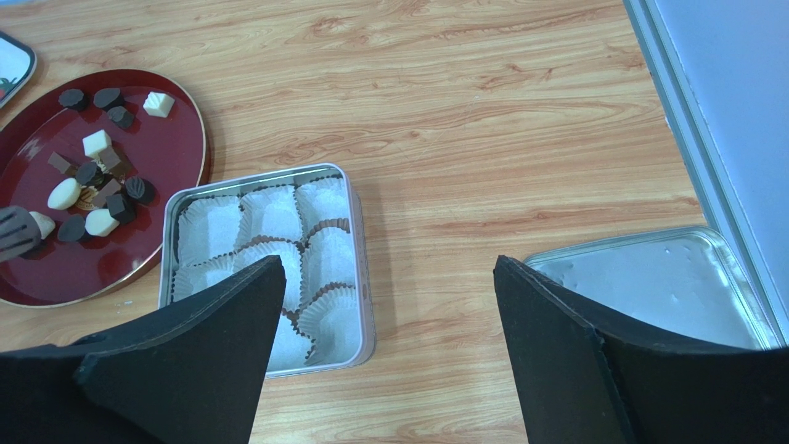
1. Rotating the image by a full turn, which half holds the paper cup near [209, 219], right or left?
Left.
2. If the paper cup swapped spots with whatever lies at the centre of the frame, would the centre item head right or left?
Left.
